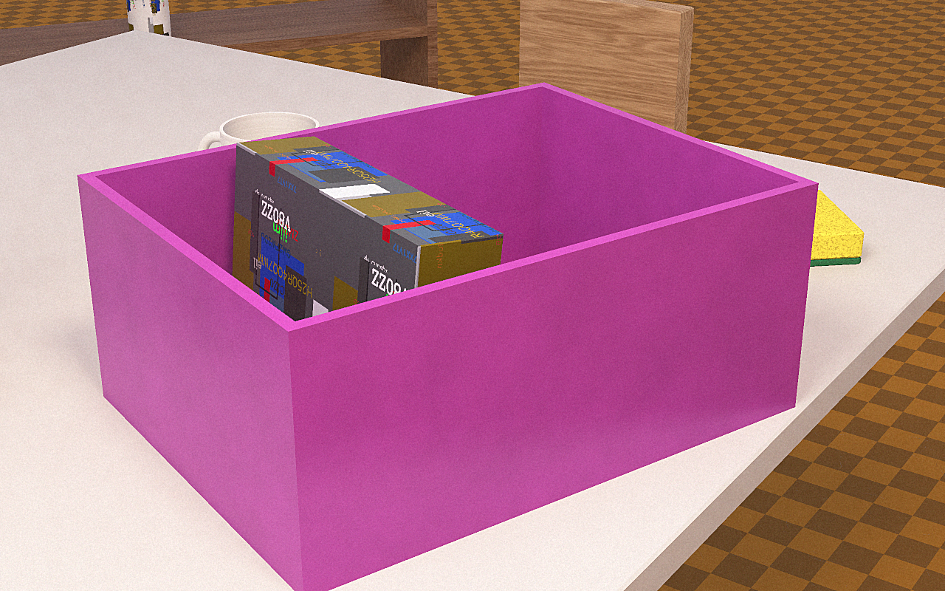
> Work out which of the spot at 321,37 and the spot at 553,310 is closer to the camera.
spot at 553,310
> Work out which of the spot at 600,55 and the spot at 774,224 is closer to the camera.
spot at 774,224
> Work out which of the spot at 396,326 and the spot at 30,404 is closer to the camera.
spot at 396,326
> How much distance separates the camera from the spot at 917,387? Report lengths in m. Digits only.
2.463
> Based on this photo, what's the distance between the spot at 917,387 and the spot at 600,55? Report lengths in m. Digits only.
1.067
> Give an estimate of the distance between the spot at 774,224 and the spot at 396,326. Report lengths in m. Digits only.
0.295
> The spot at 553,310 from the spot at 30,404, distance? Report lengths in m. Digits only.
0.412
